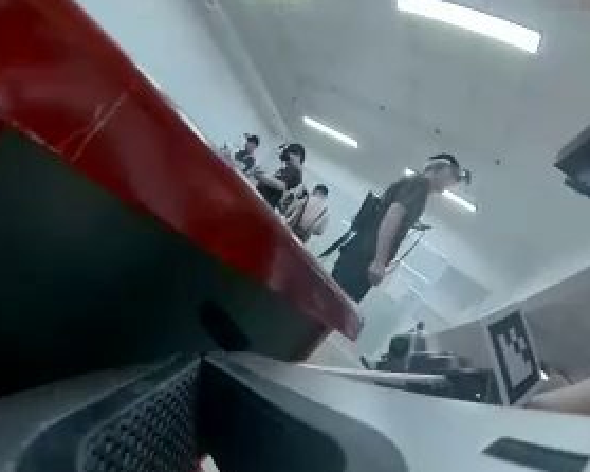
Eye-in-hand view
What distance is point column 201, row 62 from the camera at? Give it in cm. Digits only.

465.7

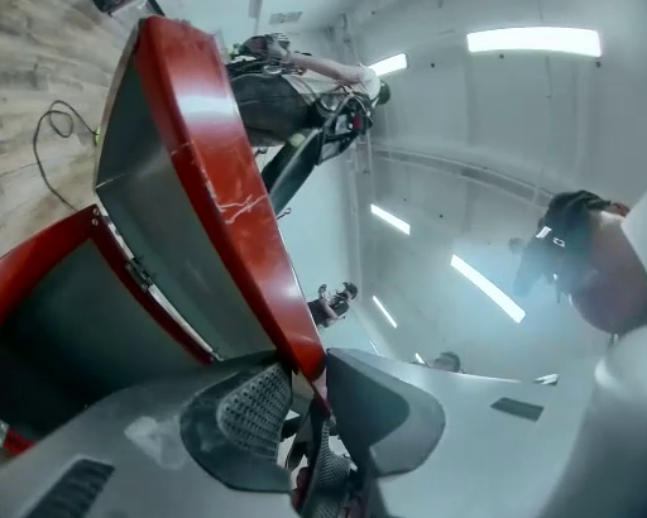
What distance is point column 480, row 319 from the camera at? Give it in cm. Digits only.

309.7

